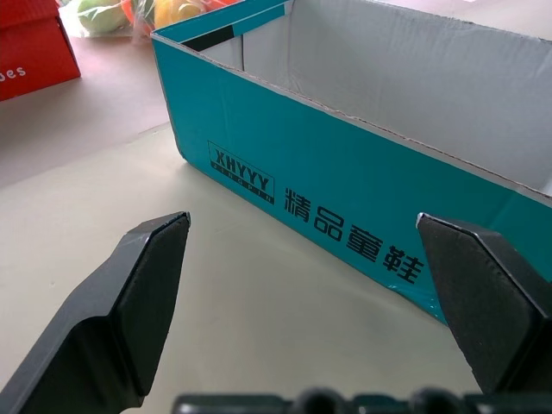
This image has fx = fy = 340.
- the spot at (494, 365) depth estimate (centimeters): 6.8
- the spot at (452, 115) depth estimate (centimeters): 21.5
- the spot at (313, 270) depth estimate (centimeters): 17.9
